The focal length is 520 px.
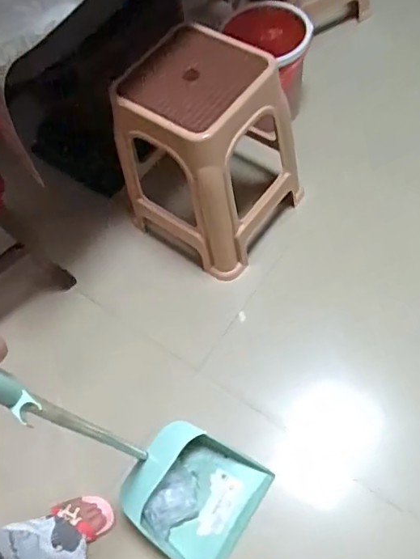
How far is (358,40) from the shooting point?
65.91 inches

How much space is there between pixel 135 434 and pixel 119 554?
338 mm

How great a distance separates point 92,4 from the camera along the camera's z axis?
33.58 inches

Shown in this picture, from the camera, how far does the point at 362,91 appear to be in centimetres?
163.4

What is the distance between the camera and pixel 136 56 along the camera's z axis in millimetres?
1060

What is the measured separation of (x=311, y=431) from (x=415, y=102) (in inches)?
38.18

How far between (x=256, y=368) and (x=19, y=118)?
87.6 centimetres

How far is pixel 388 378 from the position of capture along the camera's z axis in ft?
4.476

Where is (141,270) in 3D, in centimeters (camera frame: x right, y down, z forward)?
(-19.3, -2.5, 145.4)

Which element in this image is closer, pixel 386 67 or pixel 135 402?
pixel 135 402

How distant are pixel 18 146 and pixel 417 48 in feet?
3.932

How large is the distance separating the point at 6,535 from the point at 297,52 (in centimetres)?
127.2

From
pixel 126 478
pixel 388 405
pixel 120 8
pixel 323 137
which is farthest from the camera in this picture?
pixel 323 137

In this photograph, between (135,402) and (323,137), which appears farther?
(323,137)

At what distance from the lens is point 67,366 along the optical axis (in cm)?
147.0

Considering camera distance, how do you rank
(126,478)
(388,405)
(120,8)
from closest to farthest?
(120,8) → (126,478) → (388,405)

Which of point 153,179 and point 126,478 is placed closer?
point 126,478

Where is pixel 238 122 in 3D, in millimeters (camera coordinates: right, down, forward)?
(59, -324, 1077)

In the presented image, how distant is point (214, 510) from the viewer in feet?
3.710

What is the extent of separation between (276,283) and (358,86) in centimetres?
71.5

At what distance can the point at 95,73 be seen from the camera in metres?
1.064

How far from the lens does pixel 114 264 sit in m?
1.451

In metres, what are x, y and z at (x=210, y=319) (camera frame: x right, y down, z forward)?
(0.002, 0.112, 1.462)
